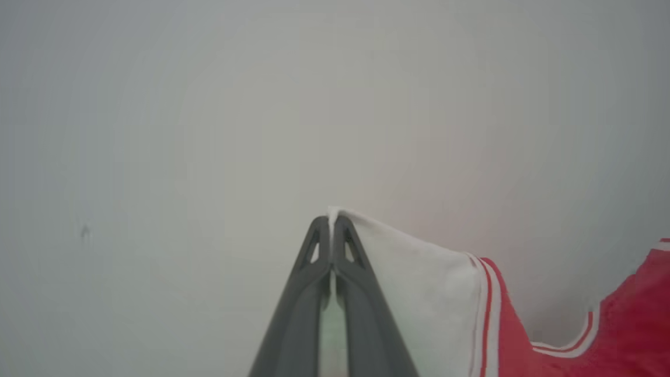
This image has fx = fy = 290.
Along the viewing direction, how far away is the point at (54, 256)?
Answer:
7.9 in.
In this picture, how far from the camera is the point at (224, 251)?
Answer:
9.6 in.
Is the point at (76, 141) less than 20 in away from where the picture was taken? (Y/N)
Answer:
Y.
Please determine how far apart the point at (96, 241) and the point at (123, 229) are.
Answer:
0.7 in.
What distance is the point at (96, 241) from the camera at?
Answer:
7.9 in.
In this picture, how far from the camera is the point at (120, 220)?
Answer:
8.1 in.
